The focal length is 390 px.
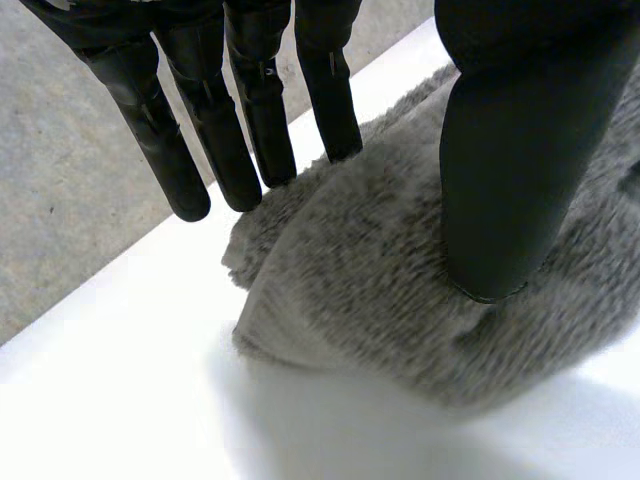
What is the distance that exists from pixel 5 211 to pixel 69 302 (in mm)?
136

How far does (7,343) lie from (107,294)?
0.154 m

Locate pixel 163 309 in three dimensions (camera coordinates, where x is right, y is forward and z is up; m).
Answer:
(-0.148, 0.367, -0.062)

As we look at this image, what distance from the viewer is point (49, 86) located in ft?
1.612

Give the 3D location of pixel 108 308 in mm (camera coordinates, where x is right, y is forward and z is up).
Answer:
(-229, 420, -70)

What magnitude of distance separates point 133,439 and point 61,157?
0.410 metres

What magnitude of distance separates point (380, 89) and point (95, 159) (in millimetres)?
432

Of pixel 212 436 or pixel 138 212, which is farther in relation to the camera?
pixel 138 212

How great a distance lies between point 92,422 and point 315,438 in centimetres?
17.8

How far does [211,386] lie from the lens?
268 millimetres

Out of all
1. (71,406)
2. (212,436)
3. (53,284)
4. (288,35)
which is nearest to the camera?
(212,436)

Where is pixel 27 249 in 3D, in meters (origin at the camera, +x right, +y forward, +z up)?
(-0.376, 0.498, -0.008)

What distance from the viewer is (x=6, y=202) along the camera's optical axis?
481 mm

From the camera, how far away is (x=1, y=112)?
1.539ft

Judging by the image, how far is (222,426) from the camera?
0.784 ft

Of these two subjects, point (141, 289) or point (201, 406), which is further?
point (141, 289)

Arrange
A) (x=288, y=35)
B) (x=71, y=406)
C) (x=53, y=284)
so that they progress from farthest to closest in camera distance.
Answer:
(x=288, y=35), (x=53, y=284), (x=71, y=406)

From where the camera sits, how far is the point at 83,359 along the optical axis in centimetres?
35.3

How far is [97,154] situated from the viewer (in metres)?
0.530

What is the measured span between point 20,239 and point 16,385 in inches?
8.20

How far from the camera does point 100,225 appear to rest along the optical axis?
0.541 m

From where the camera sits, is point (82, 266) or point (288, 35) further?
point (288, 35)

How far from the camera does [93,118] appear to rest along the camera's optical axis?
522 millimetres
